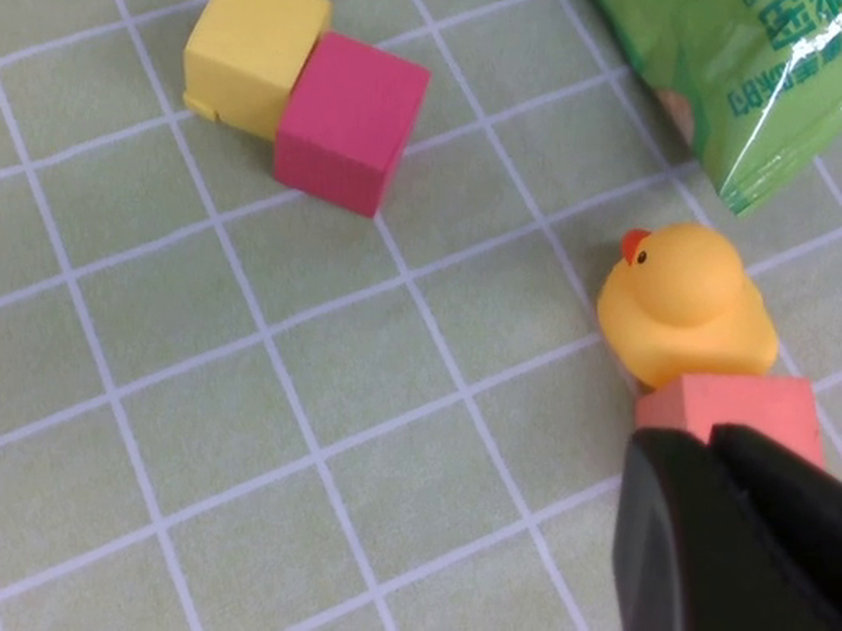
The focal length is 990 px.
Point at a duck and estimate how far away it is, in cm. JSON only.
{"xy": [687, 304], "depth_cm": 27.9}
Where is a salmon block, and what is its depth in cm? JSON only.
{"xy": [728, 410], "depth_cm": 27.0}
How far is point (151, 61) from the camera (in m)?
0.346
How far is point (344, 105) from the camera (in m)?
0.299
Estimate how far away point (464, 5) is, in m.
0.361
